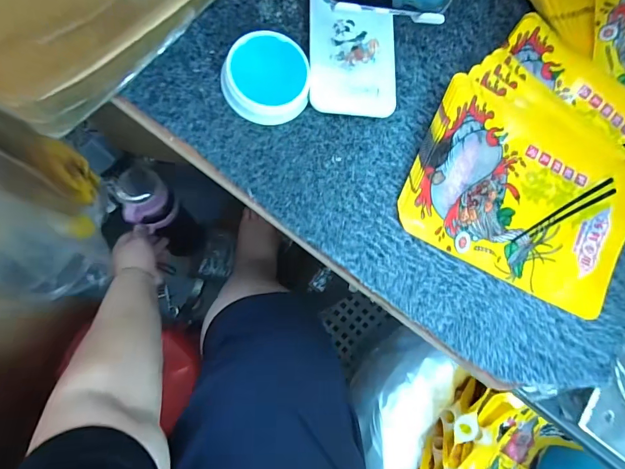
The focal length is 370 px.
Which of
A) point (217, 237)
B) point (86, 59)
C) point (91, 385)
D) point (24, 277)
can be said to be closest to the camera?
point (86, 59)

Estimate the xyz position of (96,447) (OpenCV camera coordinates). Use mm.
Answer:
(-165, 162, 282)

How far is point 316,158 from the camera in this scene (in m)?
0.273

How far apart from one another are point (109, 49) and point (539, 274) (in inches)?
13.09

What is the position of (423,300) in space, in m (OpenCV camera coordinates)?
(0.081, 0.048, 0.277)

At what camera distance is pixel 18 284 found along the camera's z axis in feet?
1.647

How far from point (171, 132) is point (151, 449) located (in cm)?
26.1

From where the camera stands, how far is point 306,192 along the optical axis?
268mm

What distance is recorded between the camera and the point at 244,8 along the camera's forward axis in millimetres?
276

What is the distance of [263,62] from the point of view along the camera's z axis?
25.8 cm

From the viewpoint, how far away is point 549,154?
30.3 cm

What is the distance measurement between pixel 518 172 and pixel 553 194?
0.034 m

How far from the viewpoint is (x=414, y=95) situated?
29.9cm

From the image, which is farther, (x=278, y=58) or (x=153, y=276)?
(x=153, y=276)

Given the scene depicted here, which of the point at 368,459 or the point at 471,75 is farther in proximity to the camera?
the point at 368,459

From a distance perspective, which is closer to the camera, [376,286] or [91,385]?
[376,286]

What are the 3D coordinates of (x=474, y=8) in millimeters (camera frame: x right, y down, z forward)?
(137, -192, 322)

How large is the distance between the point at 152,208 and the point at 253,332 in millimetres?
298

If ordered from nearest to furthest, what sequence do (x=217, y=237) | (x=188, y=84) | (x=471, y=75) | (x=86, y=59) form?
(x=86, y=59), (x=188, y=84), (x=471, y=75), (x=217, y=237)

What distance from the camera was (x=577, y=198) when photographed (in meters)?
0.307

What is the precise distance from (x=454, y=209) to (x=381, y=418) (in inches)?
10.11

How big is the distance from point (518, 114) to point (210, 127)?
239 millimetres

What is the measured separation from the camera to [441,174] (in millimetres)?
284
